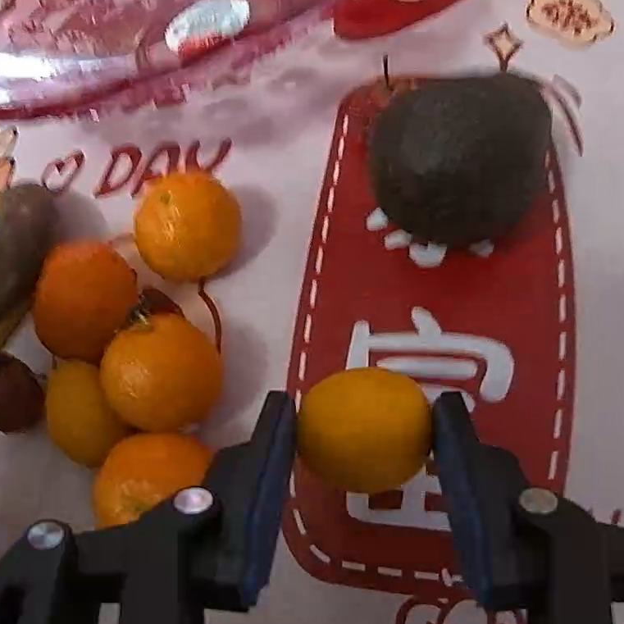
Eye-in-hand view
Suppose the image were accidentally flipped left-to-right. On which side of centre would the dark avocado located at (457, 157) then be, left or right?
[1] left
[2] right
[1]
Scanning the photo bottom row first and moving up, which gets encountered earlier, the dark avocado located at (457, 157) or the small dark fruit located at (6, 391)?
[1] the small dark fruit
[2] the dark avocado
[1]
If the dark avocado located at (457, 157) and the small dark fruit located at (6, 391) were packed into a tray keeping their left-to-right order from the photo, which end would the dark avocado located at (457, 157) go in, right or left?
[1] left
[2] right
[2]
